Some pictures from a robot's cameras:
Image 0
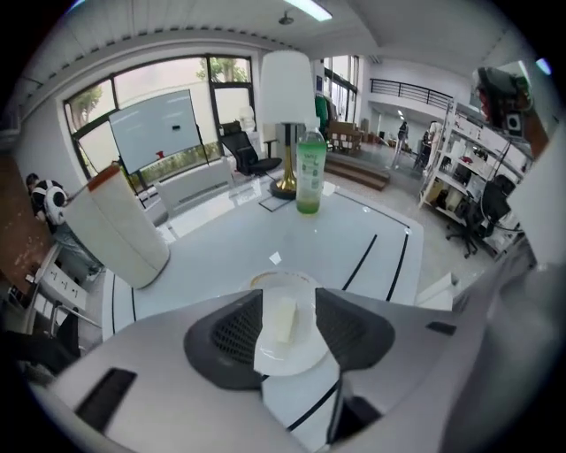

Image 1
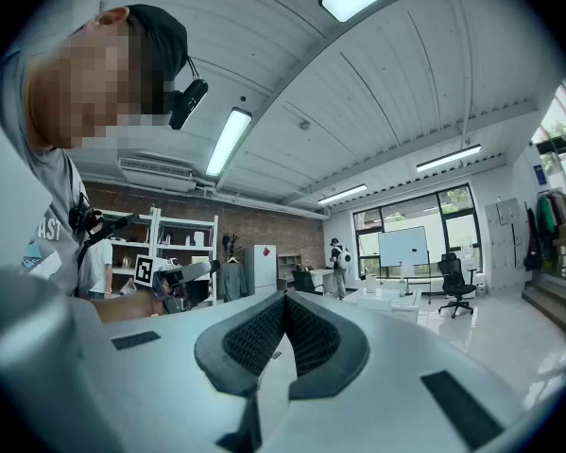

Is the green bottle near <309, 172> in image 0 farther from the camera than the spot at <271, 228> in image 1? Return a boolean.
false
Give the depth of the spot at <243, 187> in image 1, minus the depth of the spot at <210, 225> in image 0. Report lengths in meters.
3.030 m
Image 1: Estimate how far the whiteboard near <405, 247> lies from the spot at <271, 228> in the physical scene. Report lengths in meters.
around 3.505 m
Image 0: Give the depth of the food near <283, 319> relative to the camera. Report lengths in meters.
around 0.170 m
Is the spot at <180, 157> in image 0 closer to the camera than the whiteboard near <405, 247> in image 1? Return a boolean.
true
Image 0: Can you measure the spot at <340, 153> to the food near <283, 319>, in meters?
around 3.727 m
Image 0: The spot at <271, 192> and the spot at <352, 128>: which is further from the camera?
the spot at <352, 128>
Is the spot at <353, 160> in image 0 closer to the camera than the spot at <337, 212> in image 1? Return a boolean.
true
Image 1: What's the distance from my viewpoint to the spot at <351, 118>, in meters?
around 1.430 m
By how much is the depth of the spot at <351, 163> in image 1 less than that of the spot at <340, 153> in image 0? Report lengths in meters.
0.614 m
